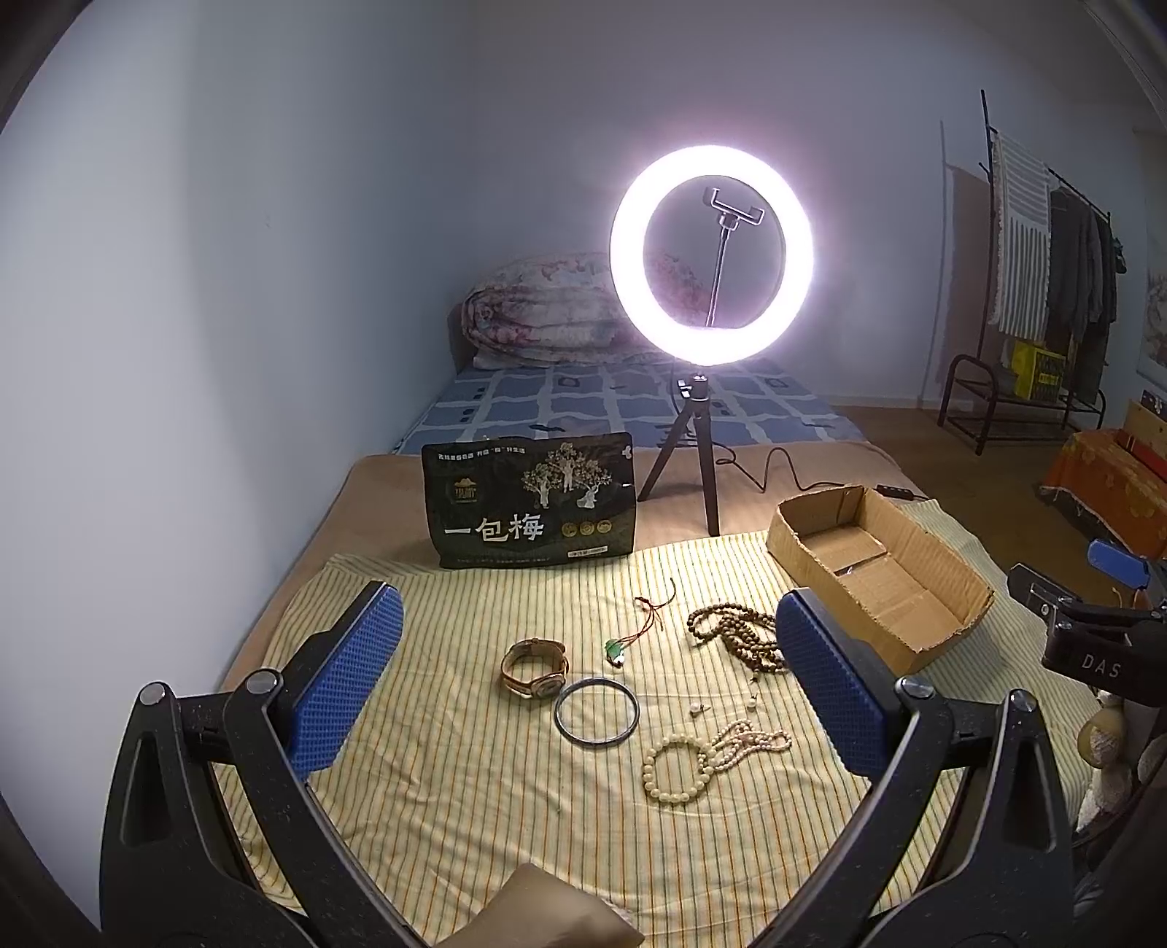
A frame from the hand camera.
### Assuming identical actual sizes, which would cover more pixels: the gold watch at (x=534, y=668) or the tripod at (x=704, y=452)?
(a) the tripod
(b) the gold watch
(b)

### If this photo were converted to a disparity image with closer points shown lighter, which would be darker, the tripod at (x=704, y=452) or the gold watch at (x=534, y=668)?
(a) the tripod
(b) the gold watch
(a)

